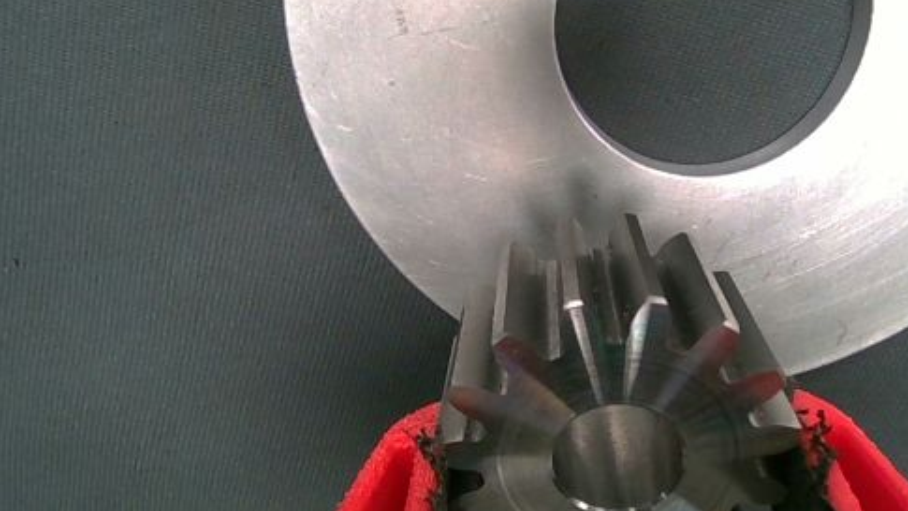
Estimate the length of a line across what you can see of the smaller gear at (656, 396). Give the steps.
Real size ~ 3.9 cm
Opposite edges: (445, 405), (785, 391)
Size in the image = sqrt((785 - 445)**2 + (405 - 391)**2) = 340 px
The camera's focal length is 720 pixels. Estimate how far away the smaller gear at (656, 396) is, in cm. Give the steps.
Distance from the camera = focal length * real size / size in the image = 720 * 3.9 / 340 = 8.3 cm
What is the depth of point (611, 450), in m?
0.083
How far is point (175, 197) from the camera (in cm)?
13.2
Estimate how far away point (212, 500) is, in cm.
15.8
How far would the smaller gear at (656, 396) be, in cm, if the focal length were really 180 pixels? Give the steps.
Distance from the camera = focal length * real size / size in the image = 180 * 3.9 / 340 = 2.1 cm
